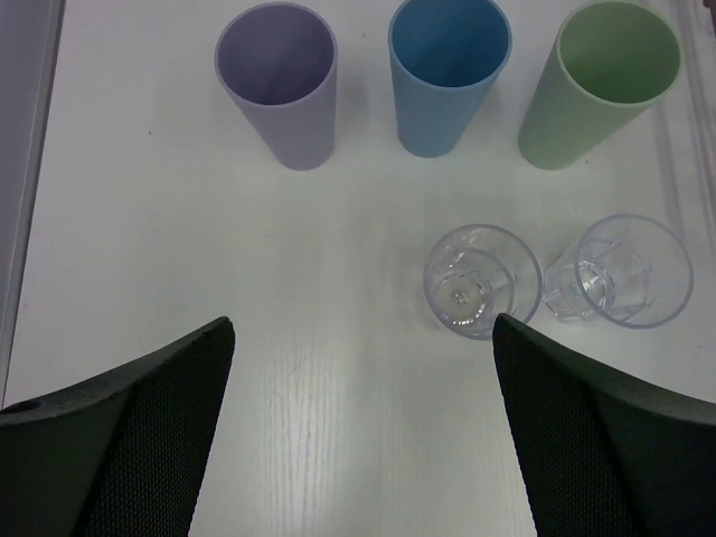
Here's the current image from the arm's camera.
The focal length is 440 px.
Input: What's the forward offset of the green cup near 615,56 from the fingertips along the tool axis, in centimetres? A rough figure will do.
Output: That'd be 27 cm.
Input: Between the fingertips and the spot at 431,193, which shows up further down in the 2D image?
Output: The fingertips are further down in the 2D image.
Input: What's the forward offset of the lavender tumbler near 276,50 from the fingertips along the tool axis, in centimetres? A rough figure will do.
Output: That'd be 27 cm.
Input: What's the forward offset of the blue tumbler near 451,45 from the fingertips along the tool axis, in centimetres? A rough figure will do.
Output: That'd be 29 cm.
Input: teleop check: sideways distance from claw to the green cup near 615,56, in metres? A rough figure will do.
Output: 0.20 m right or so.
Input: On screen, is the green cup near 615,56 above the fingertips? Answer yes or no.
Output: Yes.
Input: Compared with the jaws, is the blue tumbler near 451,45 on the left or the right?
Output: Pretty sure it's right.
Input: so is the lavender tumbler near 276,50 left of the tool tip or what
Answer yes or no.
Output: Yes
